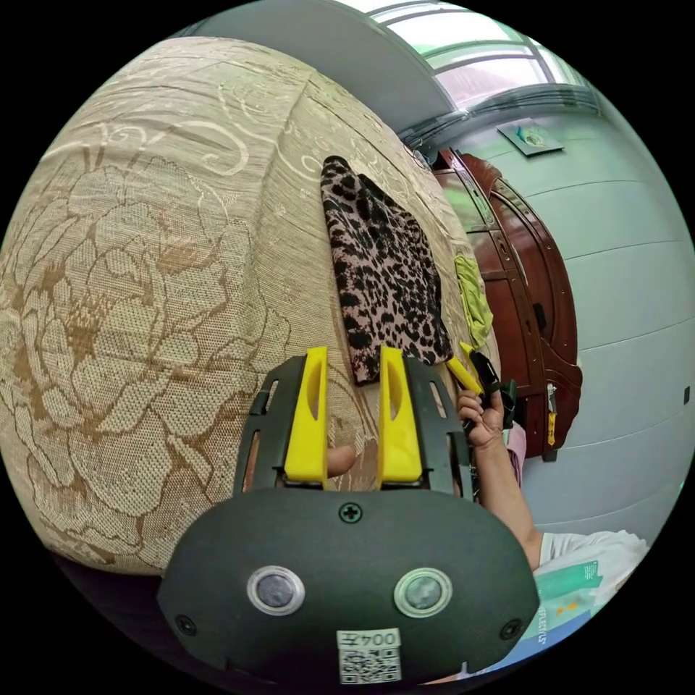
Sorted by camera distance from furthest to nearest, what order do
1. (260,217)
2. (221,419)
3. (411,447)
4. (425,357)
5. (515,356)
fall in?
1. (515,356)
2. (425,357)
3. (260,217)
4. (221,419)
5. (411,447)

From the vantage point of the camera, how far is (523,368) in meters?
0.91

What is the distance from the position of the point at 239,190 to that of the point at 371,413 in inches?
11.94

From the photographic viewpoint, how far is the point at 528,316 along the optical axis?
90.9cm

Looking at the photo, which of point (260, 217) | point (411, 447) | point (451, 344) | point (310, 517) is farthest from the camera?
point (451, 344)

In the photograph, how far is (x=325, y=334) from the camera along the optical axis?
226 mm

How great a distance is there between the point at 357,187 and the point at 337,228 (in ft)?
0.41

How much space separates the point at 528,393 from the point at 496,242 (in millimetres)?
951

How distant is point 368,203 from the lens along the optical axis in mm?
309

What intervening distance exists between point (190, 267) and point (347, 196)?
286 millimetres

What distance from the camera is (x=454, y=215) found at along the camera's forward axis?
1.07 meters

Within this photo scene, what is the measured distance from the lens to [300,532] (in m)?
0.04

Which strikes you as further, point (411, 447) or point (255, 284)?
point (255, 284)

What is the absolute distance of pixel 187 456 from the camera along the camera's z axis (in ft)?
0.34

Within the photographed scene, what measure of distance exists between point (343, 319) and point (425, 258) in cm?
32.5

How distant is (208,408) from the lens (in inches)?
4.76

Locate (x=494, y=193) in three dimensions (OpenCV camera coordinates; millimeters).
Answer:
(1153, -1296, 1091)

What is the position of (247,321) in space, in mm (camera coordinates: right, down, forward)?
(-85, -27, 153)

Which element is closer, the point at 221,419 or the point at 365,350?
the point at 221,419

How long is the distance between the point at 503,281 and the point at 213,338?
1.38 meters

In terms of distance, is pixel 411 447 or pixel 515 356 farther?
pixel 515 356

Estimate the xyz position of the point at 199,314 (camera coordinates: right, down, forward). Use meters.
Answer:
(-0.115, -0.030, 0.128)

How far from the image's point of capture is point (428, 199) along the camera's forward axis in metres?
0.89
